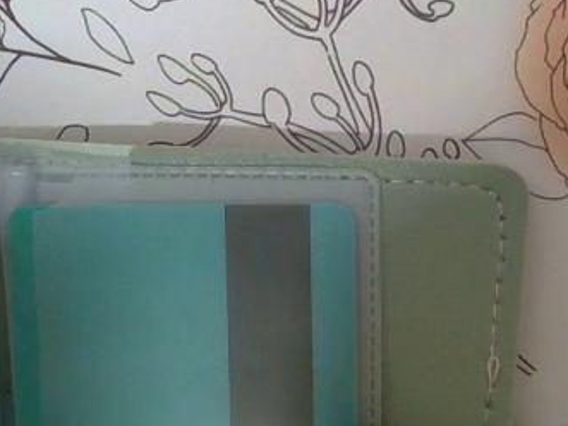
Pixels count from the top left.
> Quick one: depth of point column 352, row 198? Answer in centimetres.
9.4 centimetres
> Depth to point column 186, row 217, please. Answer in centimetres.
9.9 centimetres
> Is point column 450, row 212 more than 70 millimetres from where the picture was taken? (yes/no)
Yes
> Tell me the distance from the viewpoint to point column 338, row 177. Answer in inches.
3.7 inches
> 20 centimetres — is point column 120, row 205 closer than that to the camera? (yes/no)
Yes
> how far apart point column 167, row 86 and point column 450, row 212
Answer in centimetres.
4.7 centimetres
